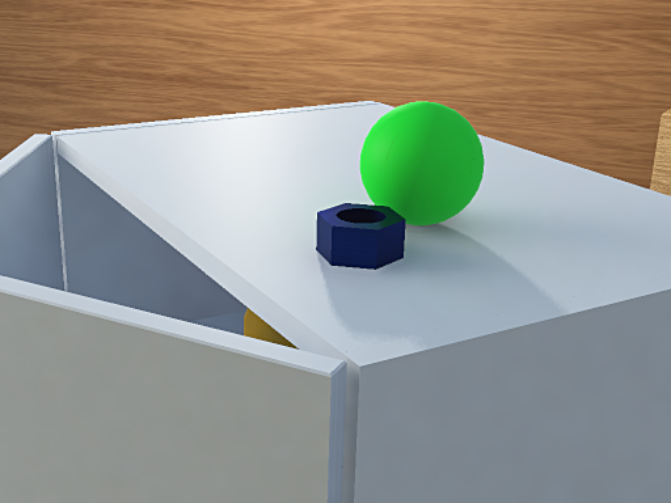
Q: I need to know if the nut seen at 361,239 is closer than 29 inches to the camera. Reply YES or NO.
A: YES.
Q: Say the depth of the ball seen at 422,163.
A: ~18.8 inches.
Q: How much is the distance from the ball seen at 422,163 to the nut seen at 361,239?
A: ~2.3 inches.
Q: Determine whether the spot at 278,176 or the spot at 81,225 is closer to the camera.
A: The spot at 278,176.
